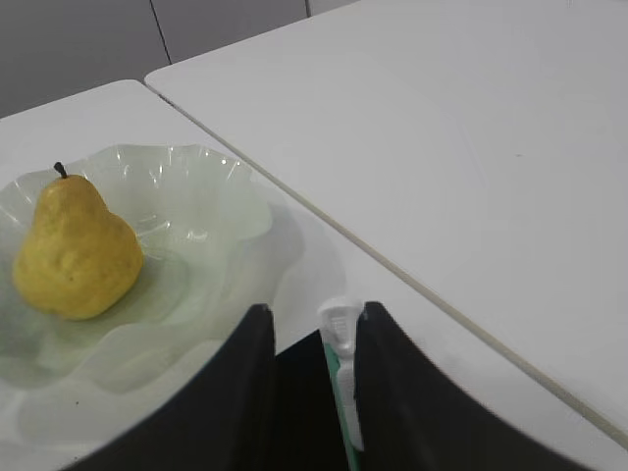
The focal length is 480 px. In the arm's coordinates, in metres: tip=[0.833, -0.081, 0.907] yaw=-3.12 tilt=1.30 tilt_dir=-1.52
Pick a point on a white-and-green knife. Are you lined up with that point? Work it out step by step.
White-and-green knife: pixel (340, 354)
Where the gripper would land if lowered straight down: (324, 427)
Offset right in the image ≈ 0.007 m
Offset up in the image ≈ 0.013 m
Image right, in the arm's axes = (cos(yaw), sin(yaw)) = (cos(-3.12), sin(-3.12)) = (-1.000, -0.022)
Image up, in the arm's axes = (-sin(yaw), cos(yaw)) = (0.022, -1.000)
Move = offset right * image right + offset up * image up = 0.007 * (-1.000, -0.022) + 0.013 * (0.022, -1.000) = (-0.007, -0.013) m
New position = tip + move = (0.833, -0.081) + (-0.007, -0.013) = (0.826, -0.094) m
Distance to move = sqrt((-0.007)^2 + (-0.013)^2) = 0.015 m
Lined up (within 0.02 m)? 0.015 < 0.02, so yes
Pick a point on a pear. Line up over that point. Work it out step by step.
Pear: pixel (78, 257)
Where the gripper would land if lowered straight down: (324, 427)
Offset right in the image ≈ -0.144 m
Offset up in the image ≈ 0.131 m
Image right, in the arm's axes = (cos(yaw), sin(yaw)) = (cos(-3.12), sin(-3.12)) = (-1.000, -0.022)
Image up, in the arm's axes = (-sin(yaw), cos(yaw)) = (0.022, -1.000)
Move = offset right * image right + offset up * image up = -0.144 * (-1.000, -0.022) + 0.131 * (0.022, -1.000) = (0.147, -0.128) m
New position = tip + move = (0.833, -0.081) + (0.147, -0.128) = (0.980, -0.209) m
Distance to move = sqrt(0.147^2 + (-0.128)^2) = 0.195 m
Lined up before the move (within 0.02 m)? 0.195 >= 0.02, so no
